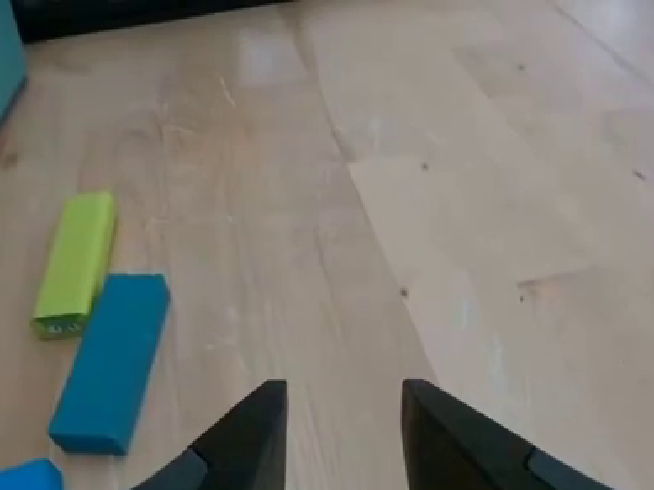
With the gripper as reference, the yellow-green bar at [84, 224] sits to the left.
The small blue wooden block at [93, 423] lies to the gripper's left.
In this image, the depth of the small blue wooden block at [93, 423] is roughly 18.3 centimeters.
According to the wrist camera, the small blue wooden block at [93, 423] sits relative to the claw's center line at 4.5 centimeters down.
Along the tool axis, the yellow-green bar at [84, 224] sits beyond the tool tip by 15.0 centimeters.
